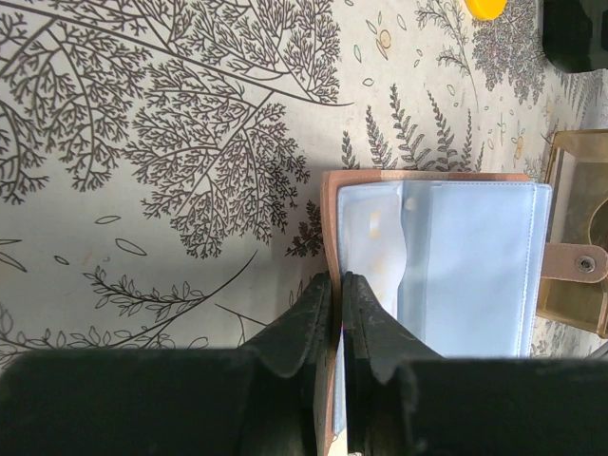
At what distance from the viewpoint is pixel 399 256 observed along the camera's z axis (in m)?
0.186

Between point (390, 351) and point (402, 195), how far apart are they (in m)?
0.117

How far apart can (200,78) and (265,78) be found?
23 mm

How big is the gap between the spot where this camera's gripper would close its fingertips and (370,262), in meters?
0.025

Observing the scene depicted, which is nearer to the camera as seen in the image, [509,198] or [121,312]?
[121,312]

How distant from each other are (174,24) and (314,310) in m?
0.086

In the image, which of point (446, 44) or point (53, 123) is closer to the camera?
point (53, 123)

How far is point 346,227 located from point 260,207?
0.032 m

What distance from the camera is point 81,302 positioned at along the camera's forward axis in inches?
4.37

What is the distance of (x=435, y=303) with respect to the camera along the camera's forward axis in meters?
0.193

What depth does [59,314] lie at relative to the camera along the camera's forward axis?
108mm

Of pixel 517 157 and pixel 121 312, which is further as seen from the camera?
pixel 517 157

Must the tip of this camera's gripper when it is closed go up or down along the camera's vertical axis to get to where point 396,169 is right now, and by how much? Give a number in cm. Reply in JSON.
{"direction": "up", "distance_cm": 4.6}

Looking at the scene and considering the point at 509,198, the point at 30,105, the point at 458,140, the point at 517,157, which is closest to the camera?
the point at 30,105

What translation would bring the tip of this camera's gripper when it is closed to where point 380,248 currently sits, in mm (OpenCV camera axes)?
(20, -11, 25)

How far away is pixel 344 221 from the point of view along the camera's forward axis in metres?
0.151

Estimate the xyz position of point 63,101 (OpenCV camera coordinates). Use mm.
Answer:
(-56, -30, 102)

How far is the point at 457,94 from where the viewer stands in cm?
21.6

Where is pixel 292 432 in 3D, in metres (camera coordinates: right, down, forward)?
(-0.002, 0.028, 0.057)

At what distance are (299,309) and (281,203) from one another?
0.053m

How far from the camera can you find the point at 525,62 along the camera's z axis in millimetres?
267

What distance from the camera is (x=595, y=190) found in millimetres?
329

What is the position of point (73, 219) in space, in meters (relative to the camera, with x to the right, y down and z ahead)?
(-0.057, -0.002, 0.107)

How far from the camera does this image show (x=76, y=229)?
4.25 inches

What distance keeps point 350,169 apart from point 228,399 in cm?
14.4

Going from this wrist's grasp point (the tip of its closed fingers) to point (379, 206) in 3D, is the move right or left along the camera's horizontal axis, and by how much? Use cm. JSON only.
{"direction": "right", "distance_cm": 1.9}

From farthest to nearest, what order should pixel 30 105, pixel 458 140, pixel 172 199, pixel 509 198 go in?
pixel 458 140
pixel 509 198
pixel 172 199
pixel 30 105
